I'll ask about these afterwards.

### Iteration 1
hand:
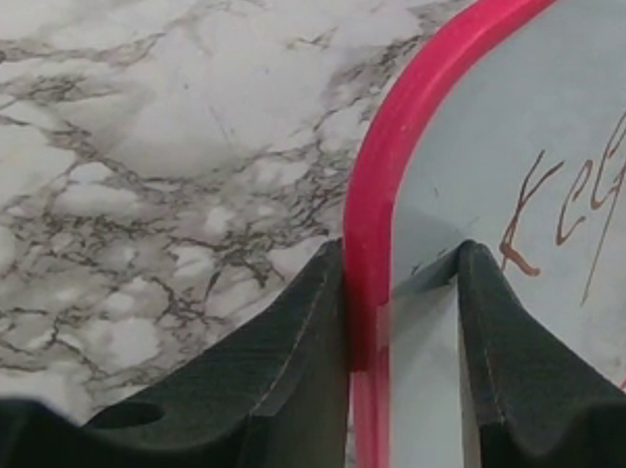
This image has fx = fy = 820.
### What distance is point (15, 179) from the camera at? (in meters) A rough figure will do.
Point (15, 179) appears at a camera distance of 0.38 m.

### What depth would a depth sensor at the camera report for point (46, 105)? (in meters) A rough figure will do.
Point (46, 105) is at a depth of 0.40 m.

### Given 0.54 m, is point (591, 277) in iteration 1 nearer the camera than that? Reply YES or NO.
YES

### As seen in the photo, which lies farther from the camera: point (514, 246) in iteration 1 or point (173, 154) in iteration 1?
Of point (514, 246) in iteration 1 and point (173, 154) in iteration 1, the more remote from the camera is point (173, 154) in iteration 1.


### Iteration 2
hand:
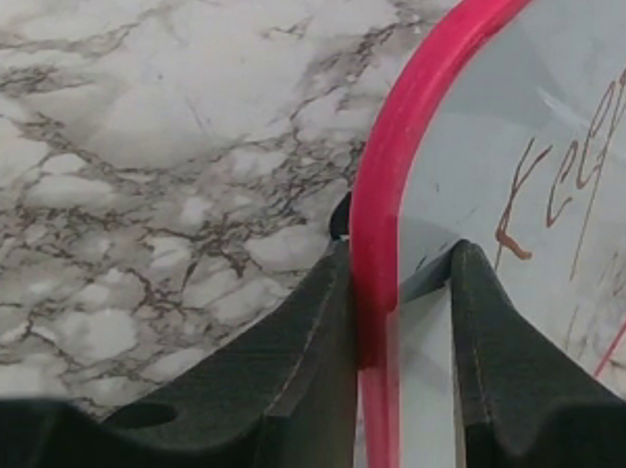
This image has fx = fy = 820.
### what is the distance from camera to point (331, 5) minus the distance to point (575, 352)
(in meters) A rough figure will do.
With point (575, 352) set to zero depth, point (331, 5) sits at 0.15 m.

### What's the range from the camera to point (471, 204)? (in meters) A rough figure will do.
Point (471, 204) is at a depth of 0.14 m.

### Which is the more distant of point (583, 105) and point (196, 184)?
When point (583, 105) and point (196, 184) are compared by camera distance, the farther is point (196, 184).


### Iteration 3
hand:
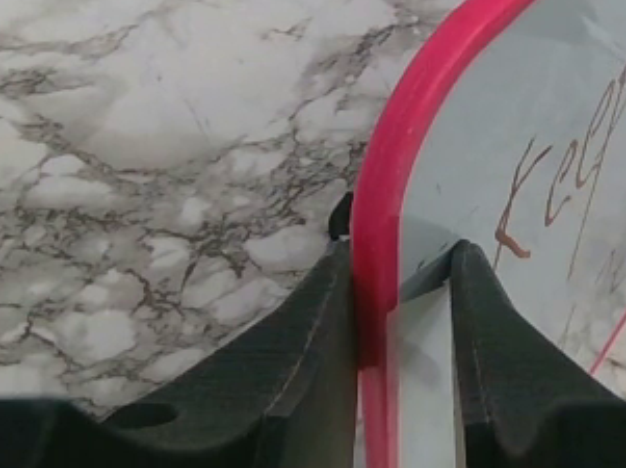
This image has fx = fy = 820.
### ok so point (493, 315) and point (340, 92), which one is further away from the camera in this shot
Seen from the camera, of point (493, 315) and point (340, 92) the further one is point (340, 92).

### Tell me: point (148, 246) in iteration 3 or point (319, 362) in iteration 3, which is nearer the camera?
Comparing point (148, 246) in iteration 3 and point (319, 362) in iteration 3, the smaller distance from the camera belongs to point (319, 362) in iteration 3.

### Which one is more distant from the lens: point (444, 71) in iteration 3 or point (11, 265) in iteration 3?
Depth comparison of point (444, 71) in iteration 3 and point (11, 265) in iteration 3: the farther is point (11, 265) in iteration 3.

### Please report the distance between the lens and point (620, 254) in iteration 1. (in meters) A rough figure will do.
From the lens, point (620, 254) in iteration 1 is about 0.25 m away.

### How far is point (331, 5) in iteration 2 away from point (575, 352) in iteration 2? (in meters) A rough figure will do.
Measured in 3D, the distance from point (331, 5) in iteration 2 to point (575, 352) in iteration 2 is 0.25 m.

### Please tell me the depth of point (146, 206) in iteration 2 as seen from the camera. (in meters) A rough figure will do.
The camera sees point (146, 206) in iteration 2 at a depth of 0.39 m.

